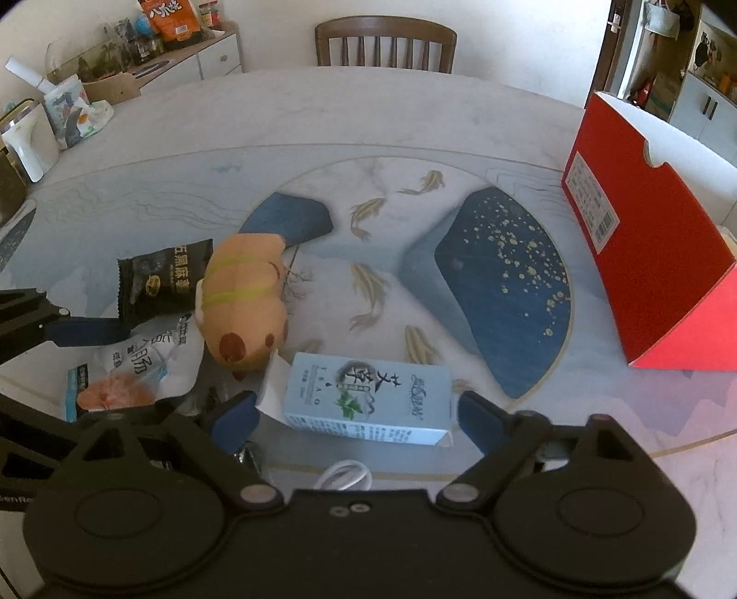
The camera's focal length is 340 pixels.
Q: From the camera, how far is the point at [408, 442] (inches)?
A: 5.9 in.
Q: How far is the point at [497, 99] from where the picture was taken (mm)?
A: 410 mm.
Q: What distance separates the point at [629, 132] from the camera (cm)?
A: 16.4 cm.
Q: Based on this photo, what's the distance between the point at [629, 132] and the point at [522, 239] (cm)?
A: 12.7 cm.
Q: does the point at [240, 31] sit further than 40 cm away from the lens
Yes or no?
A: Yes.
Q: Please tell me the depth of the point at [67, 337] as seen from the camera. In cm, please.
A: 14.6 cm.
